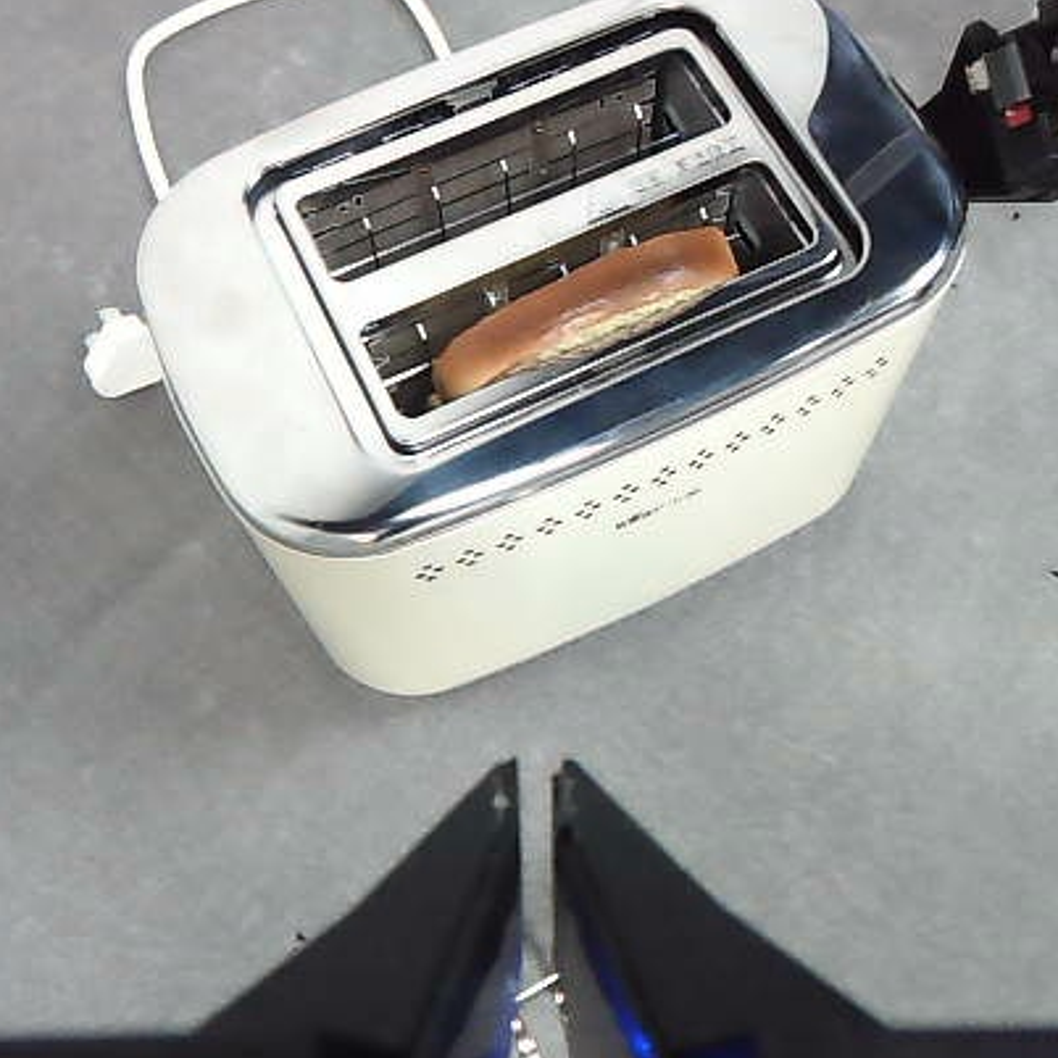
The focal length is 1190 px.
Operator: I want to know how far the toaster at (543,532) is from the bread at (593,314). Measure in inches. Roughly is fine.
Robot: 3 inches.
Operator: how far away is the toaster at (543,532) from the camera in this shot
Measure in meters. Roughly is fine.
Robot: 0.38 meters.
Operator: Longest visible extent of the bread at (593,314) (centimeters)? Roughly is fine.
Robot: 10 centimeters.
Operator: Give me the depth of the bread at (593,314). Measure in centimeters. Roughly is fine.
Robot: 36 centimeters.
